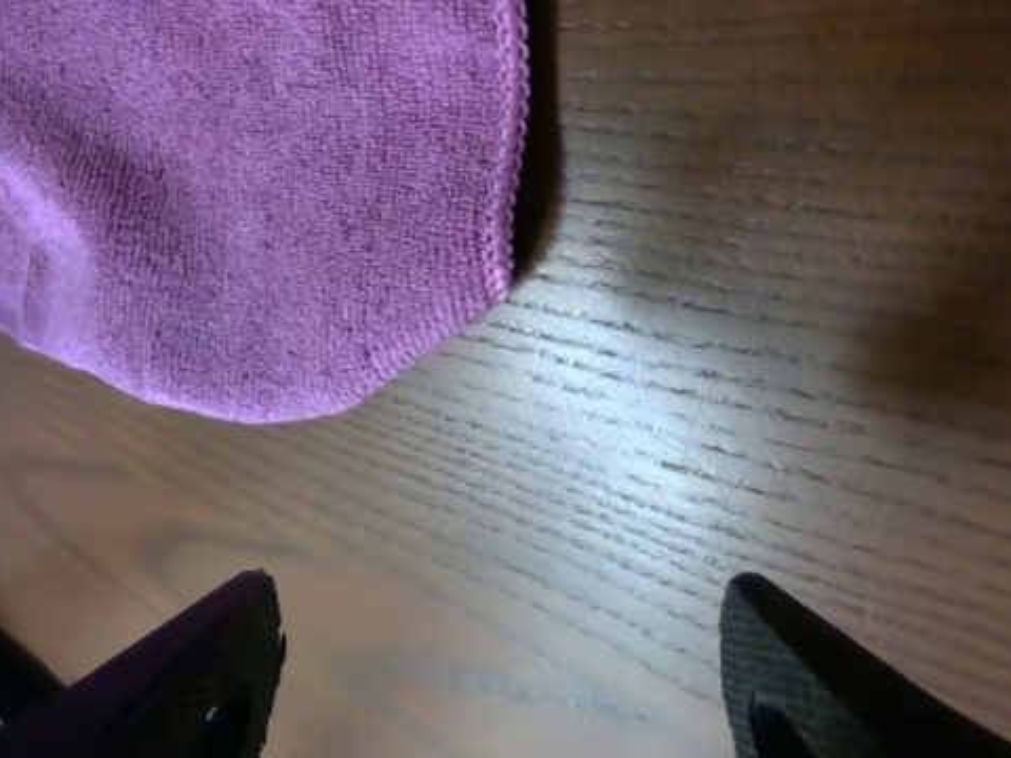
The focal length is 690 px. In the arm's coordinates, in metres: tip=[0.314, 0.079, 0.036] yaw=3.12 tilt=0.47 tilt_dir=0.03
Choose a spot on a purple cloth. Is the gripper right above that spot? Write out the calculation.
Purple cloth: pixel (188, 186)
Where the gripper would land: (607, 455)
Offset right in the picture: about -0.102 m
Offset up in the picture: about 0.044 m
Picture right, in the arm's axes = (cos(yaw), sin(yaw)) = (cos(3.12), sin(3.12)) = (-1.000, 0.022)
Picture up, in the arm's axes = (-sin(yaw), cos(yaw)) = (-0.022, -1.000)
Move = offset right * picture right + offset up * picture up = -0.102 * (-1.000, 0.022) + 0.044 * (-0.022, -1.000) = (0.101, -0.046) m
Goal = tip + move = (0.314, 0.079) + (0.101, -0.046) = (0.415, 0.033) m
Length of the move = sqrt(0.101^2 + (-0.046)^2) = 0.111 m
Lined up (within 0.02 m)? 0.111 >= 0.02, so no
